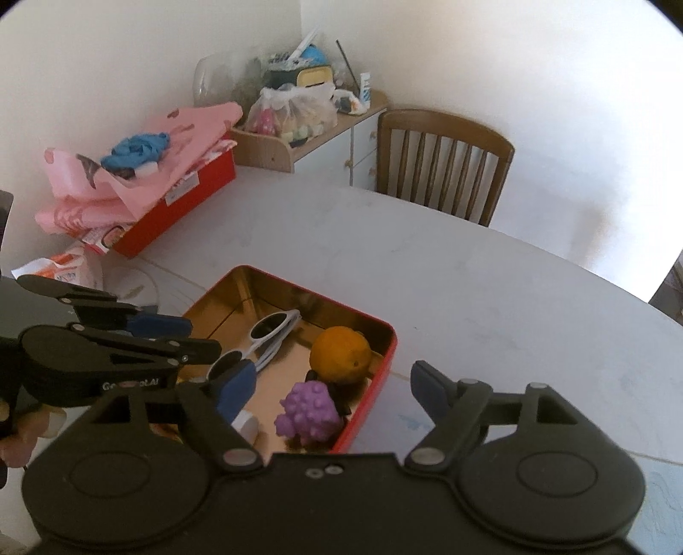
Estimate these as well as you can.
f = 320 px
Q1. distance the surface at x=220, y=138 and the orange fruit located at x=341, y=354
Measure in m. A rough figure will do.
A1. Around 0.43 m, point to point.

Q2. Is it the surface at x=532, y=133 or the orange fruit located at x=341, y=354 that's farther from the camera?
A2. It would be the surface at x=532, y=133.

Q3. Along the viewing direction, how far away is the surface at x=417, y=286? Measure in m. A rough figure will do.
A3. It's about 0.39 m away.

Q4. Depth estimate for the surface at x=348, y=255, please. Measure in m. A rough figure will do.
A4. It's 0.43 m away.

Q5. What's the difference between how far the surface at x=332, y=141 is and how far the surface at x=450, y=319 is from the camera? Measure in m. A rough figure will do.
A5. 0.37 m farther.

